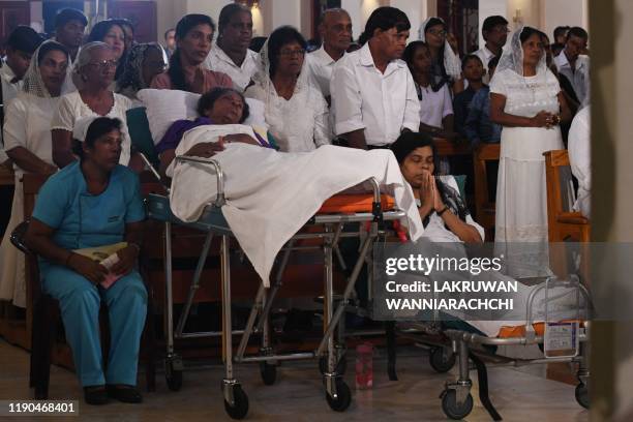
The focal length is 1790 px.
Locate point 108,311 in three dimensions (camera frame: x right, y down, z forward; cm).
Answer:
(-75, 36, 644)

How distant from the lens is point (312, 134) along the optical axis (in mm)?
7797

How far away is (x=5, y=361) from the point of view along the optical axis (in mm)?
7659

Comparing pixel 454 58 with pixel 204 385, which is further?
pixel 454 58

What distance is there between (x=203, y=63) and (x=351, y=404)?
239 centimetres

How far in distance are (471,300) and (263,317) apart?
3.08 ft

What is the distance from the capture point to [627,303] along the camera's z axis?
0.53m

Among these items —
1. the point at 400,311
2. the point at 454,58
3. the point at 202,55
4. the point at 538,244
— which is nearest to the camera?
the point at 400,311

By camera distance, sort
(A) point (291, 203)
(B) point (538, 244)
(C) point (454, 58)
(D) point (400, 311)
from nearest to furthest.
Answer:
(A) point (291, 203) → (D) point (400, 311) → (B) point (538, 244) → (C) point (454, 58)

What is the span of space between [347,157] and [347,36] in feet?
12.5

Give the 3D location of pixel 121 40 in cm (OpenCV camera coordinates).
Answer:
(-101, -88, 928)

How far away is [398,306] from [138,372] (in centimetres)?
143

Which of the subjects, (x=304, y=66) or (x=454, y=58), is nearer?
(x=304, y=66)

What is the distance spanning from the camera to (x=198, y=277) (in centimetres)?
663

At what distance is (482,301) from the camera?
18.6 feet

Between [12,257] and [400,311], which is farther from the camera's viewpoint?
[12,257]

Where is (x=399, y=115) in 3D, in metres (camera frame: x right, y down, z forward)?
(0.36, -0.42, 7.82)

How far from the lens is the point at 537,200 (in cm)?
980

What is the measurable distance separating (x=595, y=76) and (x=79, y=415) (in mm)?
5448

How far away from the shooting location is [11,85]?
10.2 metres

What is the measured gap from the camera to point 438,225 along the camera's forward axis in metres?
6.58

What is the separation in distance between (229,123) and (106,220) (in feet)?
1.90

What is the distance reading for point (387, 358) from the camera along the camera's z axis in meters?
7.61
